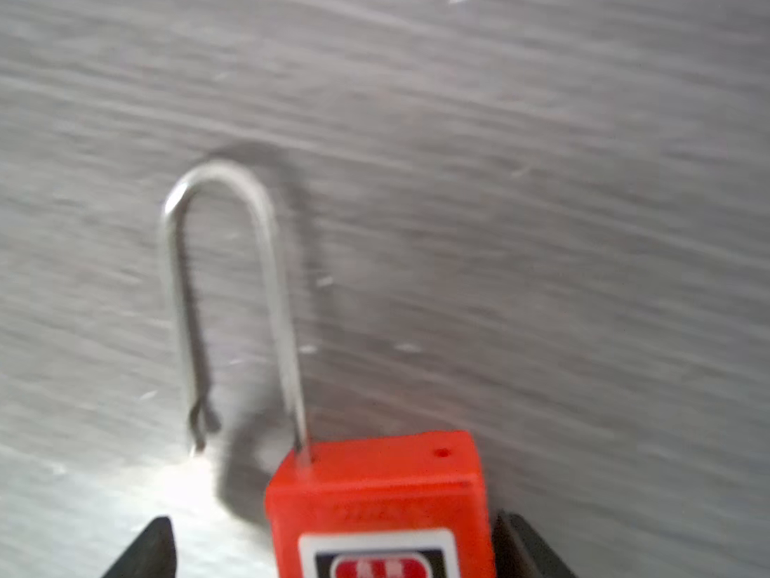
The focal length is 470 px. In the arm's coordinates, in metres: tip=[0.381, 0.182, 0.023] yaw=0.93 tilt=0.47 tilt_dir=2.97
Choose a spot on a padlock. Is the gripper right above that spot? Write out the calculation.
Padlock: at (378, 507)
Going straight down, the gripper lands at: (331, 540)
Gap right in the picture ≈ 0.011 m
Gap up in the picture ≈ 0.013 m
Picture right, in the arm's axes = (cos(yaw), sin(yaw)) = (cos(0.93), sin(0.93)) = (0.598, 0.802)
Picture up, in the arm's axes = (-sin(yaw), cos(yaw)) = (-0.802, 0.598)
Move = gap right × picture right + gap up × picture up = 0.011 × (0.598, 0.802) + 0.013 × (-0.802, 0.598) = (-0.004, 0.017) m
Goal = tip + move = (0.381, 0.182) + (-0.004, 0.017) = (0.377, 0.199) m
Length of the move = √((-0.004)² + 0.017²) = 0.017 m
Lined up (within 0.02 m)? 0.017 < 0.02, so yes
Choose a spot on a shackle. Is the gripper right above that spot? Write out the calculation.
Shackle: at (220, 171)
Going straight down, the gripper lands at: (331, 540)
Gap right in the picture ≈ -0.026 m
Gap up in the picture ≈ 0.070 m
Picture right, in the arm's axes = (cos(yaw), sin(yaw)) = (cos(0.93), sin(0.93)) = (0.598, 0.802)
Picture up, in the arm's axes = (-sin(yaw), cos(yaw)) = (-0.802, 0.598)
Move = gap right × picture right + gap up × picture up = -0.026 × (0.598, 0.802) + 0.070 × (-0.802, 0.598) = (-0.072, 0.021) m
Goal = tip + move = (0.381, 0.182) + (-0.072, 0.021) = (0.309, 0.203) m
Length of the move = √((-0.072)² + 0.021²) = 0.075 m
Lined up (within 0.02 m)? 0.075 ≥ 0.02, so no
